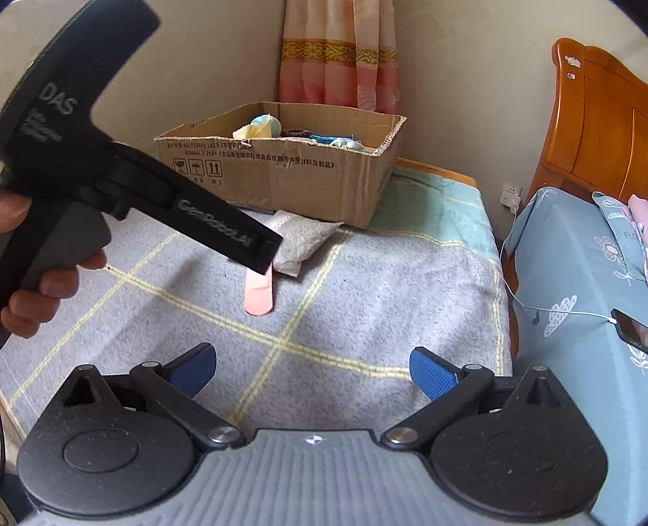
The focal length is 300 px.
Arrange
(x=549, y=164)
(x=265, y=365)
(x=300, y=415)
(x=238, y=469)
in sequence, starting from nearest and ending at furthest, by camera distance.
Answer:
(x=238, y=469) < (x=300, y=415) < (x=265, y=365) < (x=549, y=164)

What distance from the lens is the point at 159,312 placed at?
0.651ft

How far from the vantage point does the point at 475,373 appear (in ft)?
0.271

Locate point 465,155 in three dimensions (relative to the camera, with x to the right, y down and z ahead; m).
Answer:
(0.614, -0.494, 1.039)

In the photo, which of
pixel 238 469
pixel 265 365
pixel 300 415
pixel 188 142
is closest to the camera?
pixel 238 469

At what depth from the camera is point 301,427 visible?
14.3 centimetres

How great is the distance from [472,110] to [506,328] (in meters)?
1.093

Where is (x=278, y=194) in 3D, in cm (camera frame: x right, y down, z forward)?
(-3.3, -8.0, 28.0)

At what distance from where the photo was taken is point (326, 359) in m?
0.177

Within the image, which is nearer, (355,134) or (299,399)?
(299,399)

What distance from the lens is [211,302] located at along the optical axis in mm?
209

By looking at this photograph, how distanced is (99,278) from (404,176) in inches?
15.01

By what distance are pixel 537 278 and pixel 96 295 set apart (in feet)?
3.099

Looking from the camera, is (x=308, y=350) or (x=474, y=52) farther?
(x=474, y=52)

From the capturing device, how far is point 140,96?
1.320 feet

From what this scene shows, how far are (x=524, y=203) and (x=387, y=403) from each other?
1171 mm

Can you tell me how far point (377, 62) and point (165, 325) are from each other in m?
0.892

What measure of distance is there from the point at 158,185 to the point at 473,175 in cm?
127.4

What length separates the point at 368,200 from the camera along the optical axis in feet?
0.834

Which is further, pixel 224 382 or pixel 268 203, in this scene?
pixel 268 203

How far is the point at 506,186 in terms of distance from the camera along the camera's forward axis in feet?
3.394

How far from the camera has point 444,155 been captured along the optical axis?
1076 millimetres

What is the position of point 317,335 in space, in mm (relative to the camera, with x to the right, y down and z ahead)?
(3, 37, 191)
